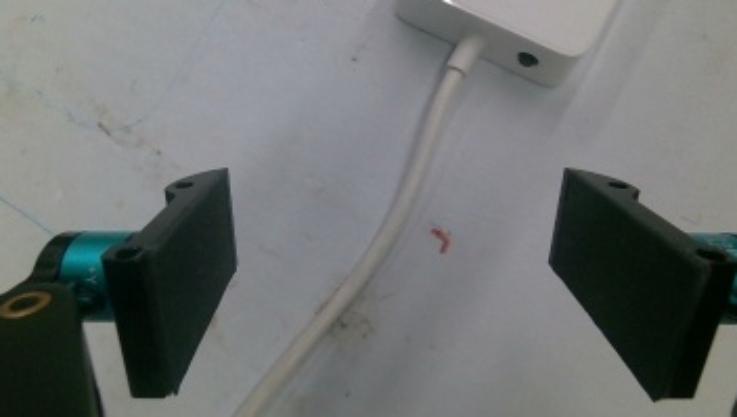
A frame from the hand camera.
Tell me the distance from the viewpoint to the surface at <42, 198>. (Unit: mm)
I'd say 217 millimetres.
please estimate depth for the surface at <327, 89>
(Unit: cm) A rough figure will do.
Roughly 21 centimetres.
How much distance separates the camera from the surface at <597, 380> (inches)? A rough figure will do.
Looks like 7 inches.
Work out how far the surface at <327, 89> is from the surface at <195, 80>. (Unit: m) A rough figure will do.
approx 0.07 metres
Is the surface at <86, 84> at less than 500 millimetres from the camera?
yes
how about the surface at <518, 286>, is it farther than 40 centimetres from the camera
no
